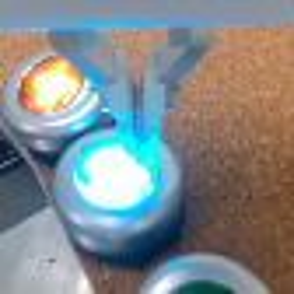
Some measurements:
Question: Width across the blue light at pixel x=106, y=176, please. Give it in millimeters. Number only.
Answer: 36

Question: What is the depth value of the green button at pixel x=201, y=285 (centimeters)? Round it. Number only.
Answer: 15

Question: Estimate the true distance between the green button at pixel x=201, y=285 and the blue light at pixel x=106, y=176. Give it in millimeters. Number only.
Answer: 61

